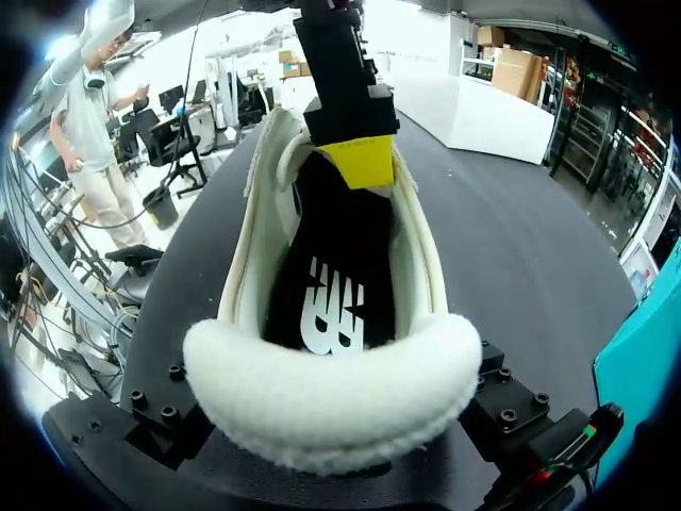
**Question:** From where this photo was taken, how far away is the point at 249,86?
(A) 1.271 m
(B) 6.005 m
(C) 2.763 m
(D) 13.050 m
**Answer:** C

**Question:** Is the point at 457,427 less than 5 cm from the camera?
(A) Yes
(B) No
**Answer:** B

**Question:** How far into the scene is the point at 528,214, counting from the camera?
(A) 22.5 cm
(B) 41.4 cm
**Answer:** A

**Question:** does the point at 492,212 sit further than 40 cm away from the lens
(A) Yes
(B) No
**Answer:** B

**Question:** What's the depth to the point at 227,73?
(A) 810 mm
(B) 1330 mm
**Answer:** B

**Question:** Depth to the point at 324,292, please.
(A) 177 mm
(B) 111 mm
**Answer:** B

